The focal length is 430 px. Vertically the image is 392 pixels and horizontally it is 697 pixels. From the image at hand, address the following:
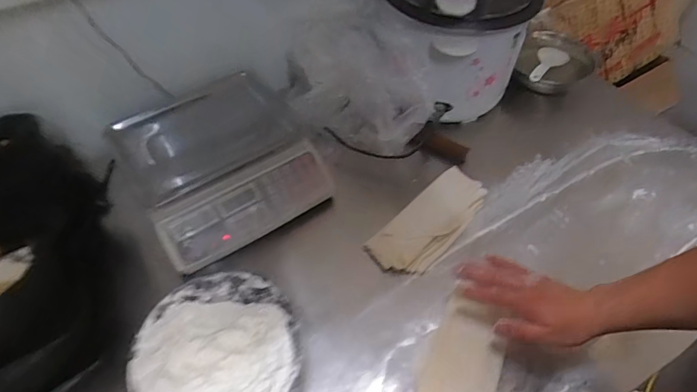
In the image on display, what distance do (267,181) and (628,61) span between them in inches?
40.16

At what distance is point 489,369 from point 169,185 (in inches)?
20.40

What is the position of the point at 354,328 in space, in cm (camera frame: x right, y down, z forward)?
(0.9, 18.7, 60.6)

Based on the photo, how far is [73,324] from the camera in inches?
19.47

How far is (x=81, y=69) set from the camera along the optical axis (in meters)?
0.66

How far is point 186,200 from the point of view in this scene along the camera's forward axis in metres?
0.63

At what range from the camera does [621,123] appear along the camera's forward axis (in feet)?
3.88

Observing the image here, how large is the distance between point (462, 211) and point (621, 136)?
0.39m

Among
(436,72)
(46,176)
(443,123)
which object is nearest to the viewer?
(46,176)

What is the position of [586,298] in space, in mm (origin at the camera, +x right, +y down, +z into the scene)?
(272, 118, 494)

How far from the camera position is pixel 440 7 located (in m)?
0.66

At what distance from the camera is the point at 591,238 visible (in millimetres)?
696

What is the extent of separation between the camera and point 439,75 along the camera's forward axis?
0.72 metres

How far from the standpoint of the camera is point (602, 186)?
2.510ft

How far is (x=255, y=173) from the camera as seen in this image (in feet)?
2.19

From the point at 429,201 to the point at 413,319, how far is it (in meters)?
0.19

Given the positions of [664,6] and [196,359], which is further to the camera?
[664,6]

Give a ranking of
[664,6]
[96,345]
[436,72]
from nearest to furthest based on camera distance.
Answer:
1. [96,345]
2. [436,72]
3. [664,6]

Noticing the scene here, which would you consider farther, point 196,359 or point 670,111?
point 670,111

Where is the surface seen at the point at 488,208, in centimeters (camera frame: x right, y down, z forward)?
(23.2, 2.1, 71.8)

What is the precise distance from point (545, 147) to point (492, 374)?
0.61 m

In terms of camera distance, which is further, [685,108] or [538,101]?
[685,108]

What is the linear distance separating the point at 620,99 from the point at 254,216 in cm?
106.7
